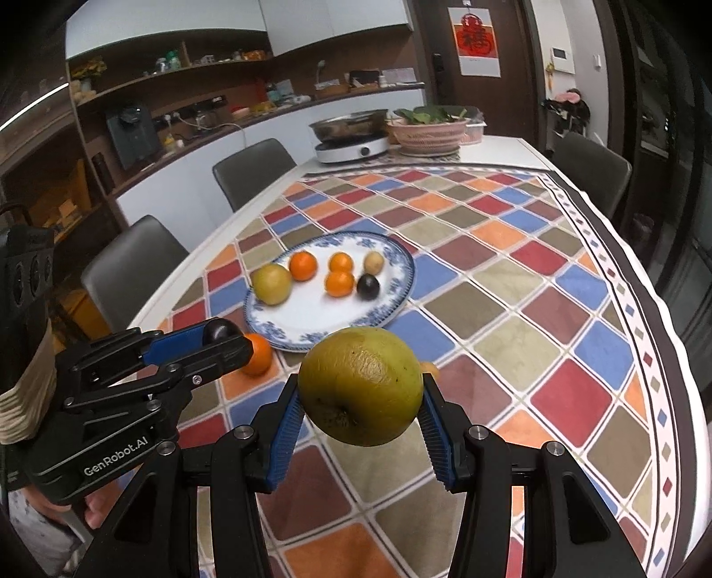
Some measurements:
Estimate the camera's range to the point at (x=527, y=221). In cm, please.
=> ~37.4 centimeters
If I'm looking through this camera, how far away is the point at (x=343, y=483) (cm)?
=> ~17.5 centimeters
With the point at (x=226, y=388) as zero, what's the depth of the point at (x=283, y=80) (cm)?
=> ~141.3 centimeters
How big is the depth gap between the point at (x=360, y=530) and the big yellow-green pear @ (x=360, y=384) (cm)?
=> ~6.0 centimeters
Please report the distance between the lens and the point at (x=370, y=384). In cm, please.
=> ~8.5 centimeters
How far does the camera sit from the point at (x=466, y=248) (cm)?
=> ~34.8 centimeters
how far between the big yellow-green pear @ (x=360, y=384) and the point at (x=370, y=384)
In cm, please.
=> ~0.3 centimeters
